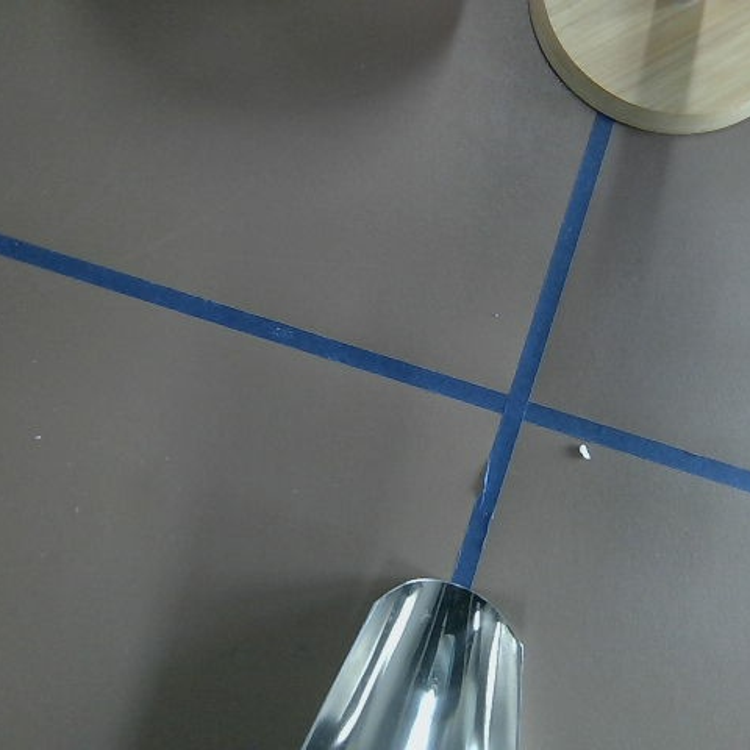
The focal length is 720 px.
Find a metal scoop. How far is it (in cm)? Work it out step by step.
Pixel: (428, 680)
Opposite edges: (342, 664), (521, 664)
Size in pixels = 521 - 342 = 179 px
Real size ≈ 8.1 cm
Depth = focal length · real size / size in pixels = 720 · 8.1 / 179 = 32.6 cm
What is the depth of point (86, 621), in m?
0.336
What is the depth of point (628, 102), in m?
0.361
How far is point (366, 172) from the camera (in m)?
0.364
